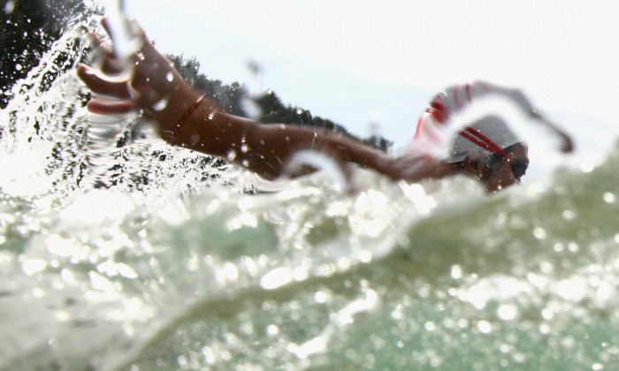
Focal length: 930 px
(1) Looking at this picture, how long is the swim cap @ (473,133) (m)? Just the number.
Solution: 0.23
